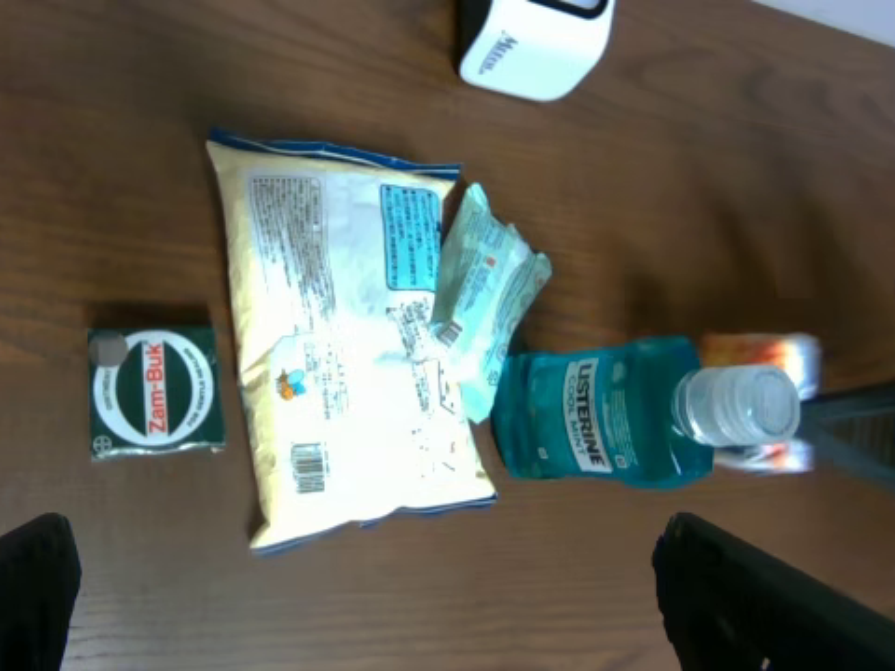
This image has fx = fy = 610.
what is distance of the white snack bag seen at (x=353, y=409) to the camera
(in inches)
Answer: 12.1in
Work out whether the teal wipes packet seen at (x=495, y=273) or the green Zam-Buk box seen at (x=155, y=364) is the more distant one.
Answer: the teal wipes packet
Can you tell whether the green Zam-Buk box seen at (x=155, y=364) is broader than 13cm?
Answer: no
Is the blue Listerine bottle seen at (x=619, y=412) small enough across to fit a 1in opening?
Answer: no
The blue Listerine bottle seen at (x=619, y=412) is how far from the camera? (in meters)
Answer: 0.289m
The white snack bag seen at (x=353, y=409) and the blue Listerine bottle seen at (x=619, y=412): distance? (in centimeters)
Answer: 12.9cm
